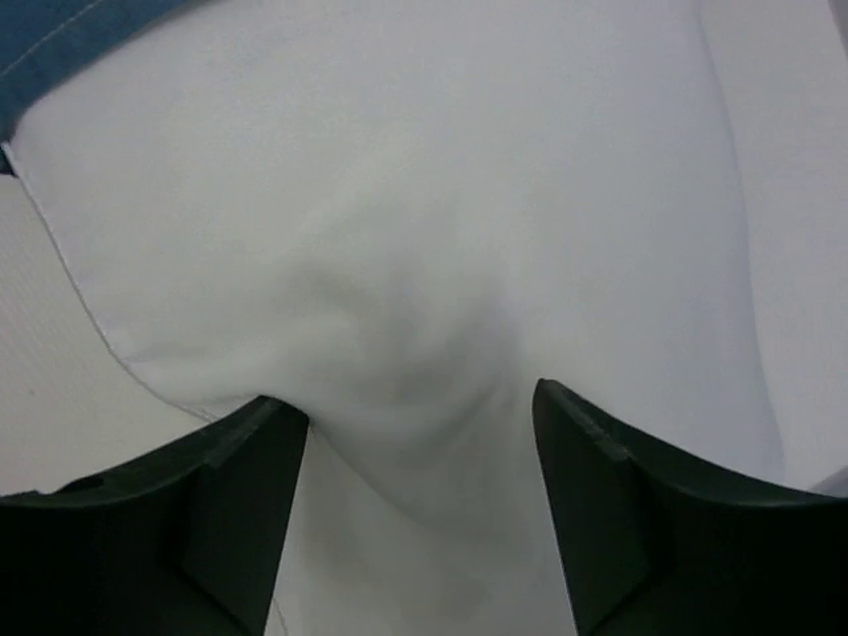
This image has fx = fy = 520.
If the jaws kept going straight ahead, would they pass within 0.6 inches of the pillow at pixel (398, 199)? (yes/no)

No

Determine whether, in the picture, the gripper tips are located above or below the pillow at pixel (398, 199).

Below

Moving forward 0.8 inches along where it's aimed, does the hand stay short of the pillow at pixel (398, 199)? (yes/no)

Yes

